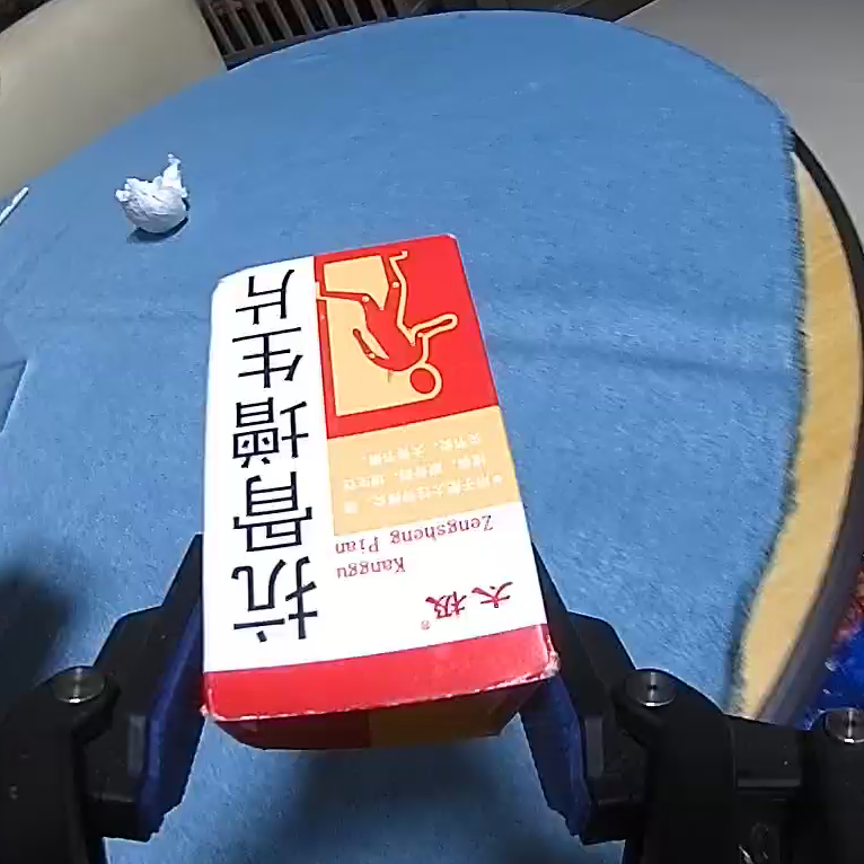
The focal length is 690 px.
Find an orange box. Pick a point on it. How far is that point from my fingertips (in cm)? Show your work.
Where the fingertips would meet: at (360, 559), depth: about 12.9 cm
Orange box: at (372, 580), depth: about 9.0 cm
Forward = object depth - fingertip depth = 9.0 - 12.9 = -3.9 cm
Right of the fingertips: about 0.1 cm
Down from the fingertips: about -0.8 cm
Total distance = sqrt(forward^2 + right^2 + down^2) = sqrt((-3.9)^2 + 0.1^2 + (-0.8)^2) = 4.0 cm
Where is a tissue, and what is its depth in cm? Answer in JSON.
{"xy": [152, 203], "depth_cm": 47.0}
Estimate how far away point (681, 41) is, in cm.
169.5
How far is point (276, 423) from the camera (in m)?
0.108
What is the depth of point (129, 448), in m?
0.334
